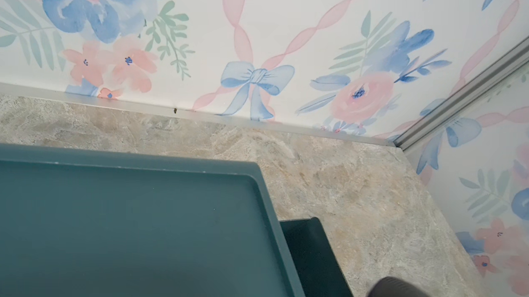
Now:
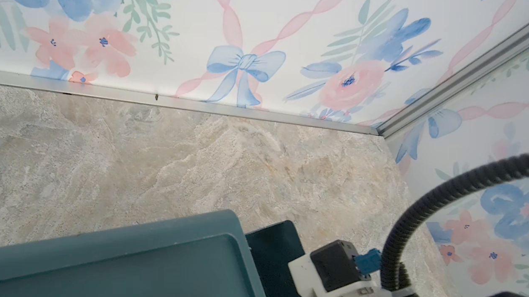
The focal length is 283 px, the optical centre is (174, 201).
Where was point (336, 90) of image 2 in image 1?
[347, 103]
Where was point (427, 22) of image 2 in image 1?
[430, 33]
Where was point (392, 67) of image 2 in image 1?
[401, 78]
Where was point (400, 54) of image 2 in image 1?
[408, 65]
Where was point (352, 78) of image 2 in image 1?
[362, 90]
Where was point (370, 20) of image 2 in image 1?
[373, 33]
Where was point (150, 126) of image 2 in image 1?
[169, 133]
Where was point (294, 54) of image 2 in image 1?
[302, 67]
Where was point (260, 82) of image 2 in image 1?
[272, 95]
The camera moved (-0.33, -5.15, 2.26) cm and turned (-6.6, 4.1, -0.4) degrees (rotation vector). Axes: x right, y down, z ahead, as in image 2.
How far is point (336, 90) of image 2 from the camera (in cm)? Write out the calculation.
Match in image 1: (347, 103)
Lens distortion: small, but non-square pixels can throw off triangulation
Depth by eye ≈ 57.9 cm
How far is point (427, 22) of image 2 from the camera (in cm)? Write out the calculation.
Match in image 1: (430, 33)
Lens distortion: small, but non-square pixels can throw off triangulation
Depth by eye ≈ 47.0 cm
